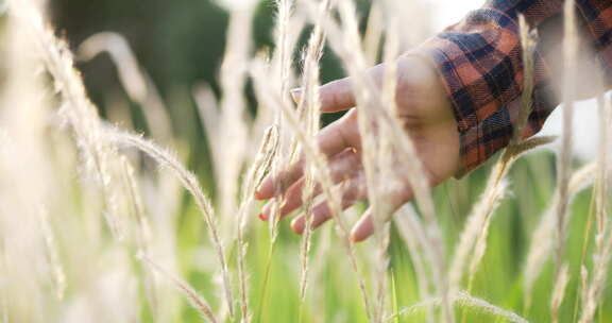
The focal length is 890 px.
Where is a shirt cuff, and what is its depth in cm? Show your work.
Location: (487, 83)
Opposite edges: (474, 11), (499, 149)
Apparent size = √((499 − 474)² + (149 − 11)²) = 140 px
True size ≈ 10.5 cm
Depth = focal length × true size ÷ apparent size = 890 × 10.5 ÷ 140 = 66.8 cm
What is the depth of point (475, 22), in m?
0.685
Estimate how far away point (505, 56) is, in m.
0.664
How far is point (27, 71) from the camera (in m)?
0.586
